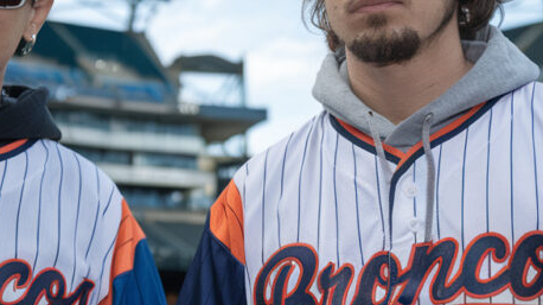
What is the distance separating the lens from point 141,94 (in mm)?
40394

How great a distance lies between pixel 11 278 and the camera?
90.1 inches

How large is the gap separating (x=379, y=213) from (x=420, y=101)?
1.15 ft

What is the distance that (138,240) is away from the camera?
261 centimetres

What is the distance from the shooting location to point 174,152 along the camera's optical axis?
4121 centimetres

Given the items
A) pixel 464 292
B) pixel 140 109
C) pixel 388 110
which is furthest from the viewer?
pixel 140 109

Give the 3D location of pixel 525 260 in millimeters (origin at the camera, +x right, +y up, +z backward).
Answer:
(587, -252, -2061)

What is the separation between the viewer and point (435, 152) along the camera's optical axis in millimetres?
2272

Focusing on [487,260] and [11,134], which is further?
[11,134]

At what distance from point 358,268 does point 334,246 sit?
0.09 metres

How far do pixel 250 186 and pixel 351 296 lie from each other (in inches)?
18.4

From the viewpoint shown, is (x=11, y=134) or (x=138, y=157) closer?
(x=11, y=134)

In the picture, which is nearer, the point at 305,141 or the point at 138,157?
the point at 305,141

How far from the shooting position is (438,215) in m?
2.19

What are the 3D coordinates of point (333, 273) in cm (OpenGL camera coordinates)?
(16, -31, -222)

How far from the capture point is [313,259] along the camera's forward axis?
226 centimetres

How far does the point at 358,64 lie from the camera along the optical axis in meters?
2.44

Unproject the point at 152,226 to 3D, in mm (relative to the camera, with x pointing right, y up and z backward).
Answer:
(-4923, -3035, -35095)

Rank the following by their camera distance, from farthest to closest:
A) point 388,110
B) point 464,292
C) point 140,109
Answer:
1. point 140,109
2. point 388,110
3. point 464,292

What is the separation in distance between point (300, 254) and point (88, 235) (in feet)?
2.11

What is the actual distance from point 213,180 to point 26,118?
132 ft

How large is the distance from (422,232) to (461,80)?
0.43m

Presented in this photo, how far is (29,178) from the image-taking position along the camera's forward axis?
247 centimetres
